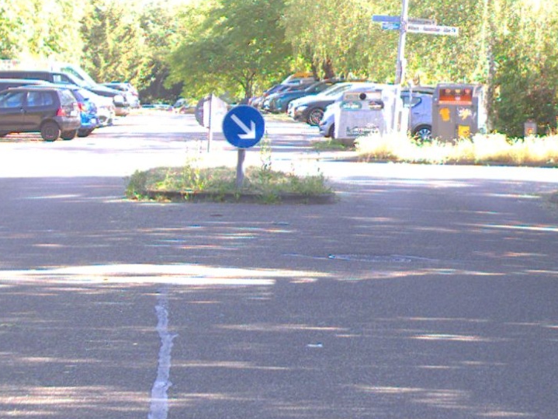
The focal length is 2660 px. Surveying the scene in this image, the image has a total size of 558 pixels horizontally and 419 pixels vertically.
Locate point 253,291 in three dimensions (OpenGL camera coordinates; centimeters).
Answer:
(-20, -63, -2041)

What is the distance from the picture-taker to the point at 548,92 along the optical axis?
73.7 meters

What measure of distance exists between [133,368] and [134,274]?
7.44 meters

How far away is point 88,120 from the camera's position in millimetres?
73380

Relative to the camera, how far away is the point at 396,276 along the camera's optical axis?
22.4 metres

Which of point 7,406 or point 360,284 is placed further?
point 360,284

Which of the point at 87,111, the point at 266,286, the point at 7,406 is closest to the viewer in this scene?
the point at 7,406

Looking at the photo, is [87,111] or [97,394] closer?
[97,394]

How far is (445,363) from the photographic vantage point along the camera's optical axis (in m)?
15.4

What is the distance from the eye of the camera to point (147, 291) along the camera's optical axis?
20408 millimetres

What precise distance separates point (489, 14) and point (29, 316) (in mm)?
57089

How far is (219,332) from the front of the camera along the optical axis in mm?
17108

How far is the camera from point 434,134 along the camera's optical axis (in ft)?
215

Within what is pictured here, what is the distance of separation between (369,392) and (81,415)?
5.77ft

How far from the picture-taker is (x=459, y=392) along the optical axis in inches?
545

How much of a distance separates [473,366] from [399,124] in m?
54.0

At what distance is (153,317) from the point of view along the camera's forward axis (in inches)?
714

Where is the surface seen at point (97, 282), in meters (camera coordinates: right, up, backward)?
(-1.45, -0.58, -21.34)

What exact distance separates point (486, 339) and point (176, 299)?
3.47 meters

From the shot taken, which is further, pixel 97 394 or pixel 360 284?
pixel 360 284

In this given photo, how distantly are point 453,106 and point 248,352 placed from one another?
190 feet

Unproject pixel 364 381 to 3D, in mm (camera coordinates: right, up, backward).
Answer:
(464, -925, -14481)

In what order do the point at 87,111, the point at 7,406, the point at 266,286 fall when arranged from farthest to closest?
the point at 87,111
the point at 266,286
the point at 7,406
